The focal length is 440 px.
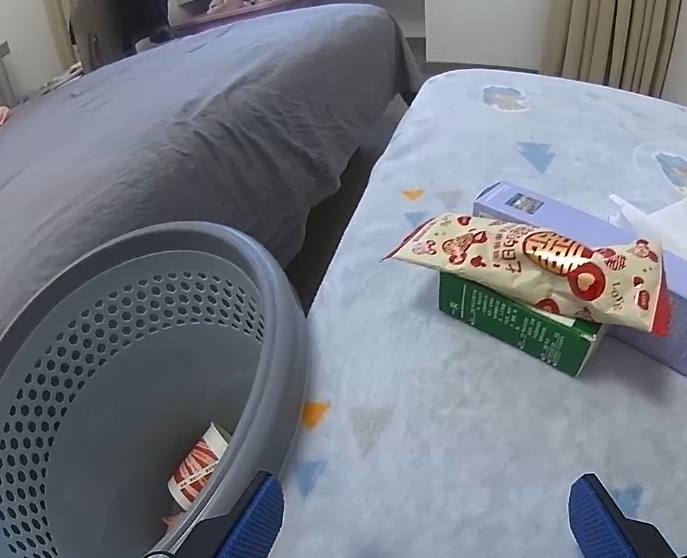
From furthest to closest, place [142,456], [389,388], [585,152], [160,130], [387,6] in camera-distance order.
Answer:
[387,6], [160,130], [142,456], [585,152], [389,388]

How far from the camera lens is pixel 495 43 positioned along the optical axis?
1674 millimetres

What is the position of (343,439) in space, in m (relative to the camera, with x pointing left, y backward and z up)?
(0.001, -0.176, -0.067)

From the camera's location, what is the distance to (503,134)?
1.200ft

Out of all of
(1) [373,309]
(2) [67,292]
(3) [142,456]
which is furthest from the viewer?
(3) [142,456]

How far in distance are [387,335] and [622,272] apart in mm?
115

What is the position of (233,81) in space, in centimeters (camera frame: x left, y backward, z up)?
(16.3, -56.0, 28.0)

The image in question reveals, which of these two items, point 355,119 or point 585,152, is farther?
point 355,119

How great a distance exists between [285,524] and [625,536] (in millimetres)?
129

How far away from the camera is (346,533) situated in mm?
145

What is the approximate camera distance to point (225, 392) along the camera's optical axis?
1.288 feet

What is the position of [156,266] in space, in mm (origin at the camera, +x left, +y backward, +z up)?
(143, -312, 15)

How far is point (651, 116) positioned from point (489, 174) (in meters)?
0.289

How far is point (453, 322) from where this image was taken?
0.699ft

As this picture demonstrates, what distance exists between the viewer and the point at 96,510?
0.299m

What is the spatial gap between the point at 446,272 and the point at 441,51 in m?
1.952

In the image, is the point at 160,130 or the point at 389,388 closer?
the point at 389,388

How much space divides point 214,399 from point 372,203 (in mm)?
240

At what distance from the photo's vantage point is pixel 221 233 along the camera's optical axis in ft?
0.880

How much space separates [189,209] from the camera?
0.470 metres

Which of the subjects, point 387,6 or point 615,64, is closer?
point 615,64

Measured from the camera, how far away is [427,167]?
330 mm

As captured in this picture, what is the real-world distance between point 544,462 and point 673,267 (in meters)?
0.112
